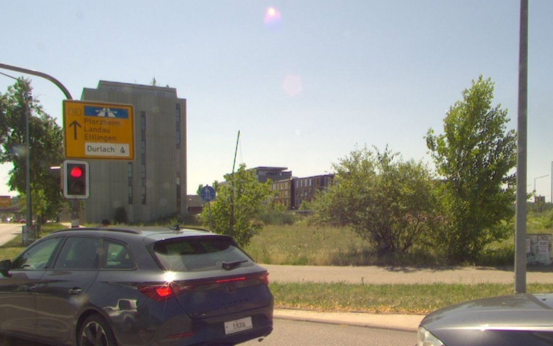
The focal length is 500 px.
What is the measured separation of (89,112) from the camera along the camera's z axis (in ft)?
46.8

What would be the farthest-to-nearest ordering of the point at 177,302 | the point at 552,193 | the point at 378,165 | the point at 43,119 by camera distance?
the point at 552,193, the point at 43,119, the point at 378,165, the point at 177,302

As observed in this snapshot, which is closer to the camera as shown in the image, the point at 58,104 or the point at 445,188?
the point at 58,104

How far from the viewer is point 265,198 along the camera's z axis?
21239 millimetres

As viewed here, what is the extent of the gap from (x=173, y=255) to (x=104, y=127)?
1030cm

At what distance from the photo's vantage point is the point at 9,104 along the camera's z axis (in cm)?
3609

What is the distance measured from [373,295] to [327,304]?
4.87 feet

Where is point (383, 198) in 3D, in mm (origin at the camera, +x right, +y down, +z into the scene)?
(3601, 799, 16507)

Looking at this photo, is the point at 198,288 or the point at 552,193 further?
the point at 552,193

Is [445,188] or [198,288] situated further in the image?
[445,188]

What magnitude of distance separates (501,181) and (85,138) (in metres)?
12.7

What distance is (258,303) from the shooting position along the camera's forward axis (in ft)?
16.6

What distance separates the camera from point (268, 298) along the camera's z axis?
525 centimetres

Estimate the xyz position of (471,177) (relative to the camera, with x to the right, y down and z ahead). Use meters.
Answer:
(6.56, 0.13, 16.38)

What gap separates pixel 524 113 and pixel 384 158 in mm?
9509

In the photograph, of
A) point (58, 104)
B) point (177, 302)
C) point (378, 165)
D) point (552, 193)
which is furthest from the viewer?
point (552, 193)

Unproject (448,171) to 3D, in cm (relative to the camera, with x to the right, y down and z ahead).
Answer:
(588, -6, 1675)

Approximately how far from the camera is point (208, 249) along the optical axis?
5.32 m

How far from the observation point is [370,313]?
791 cm

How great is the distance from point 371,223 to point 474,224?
3.46m

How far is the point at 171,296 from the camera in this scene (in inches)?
179

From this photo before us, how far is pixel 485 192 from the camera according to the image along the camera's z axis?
16.3 meters

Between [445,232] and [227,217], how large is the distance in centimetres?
902
